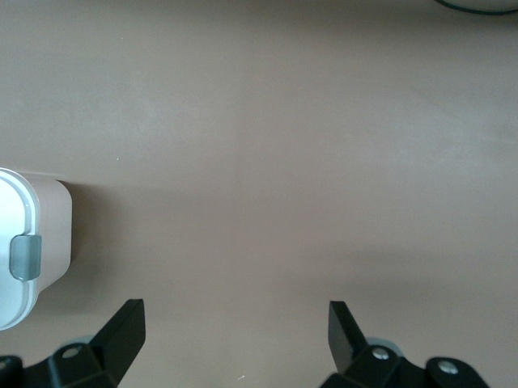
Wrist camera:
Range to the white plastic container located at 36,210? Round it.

0.46 m

